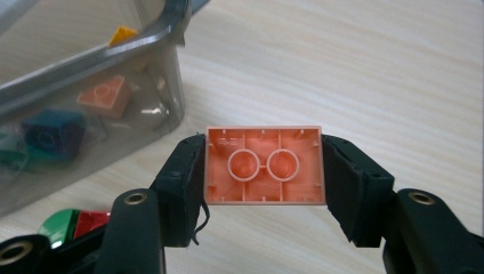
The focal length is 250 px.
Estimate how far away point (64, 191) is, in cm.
20.8
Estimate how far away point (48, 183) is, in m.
0.207
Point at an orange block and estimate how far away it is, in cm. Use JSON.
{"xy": [264, 160], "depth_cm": 9.4}
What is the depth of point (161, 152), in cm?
22.3
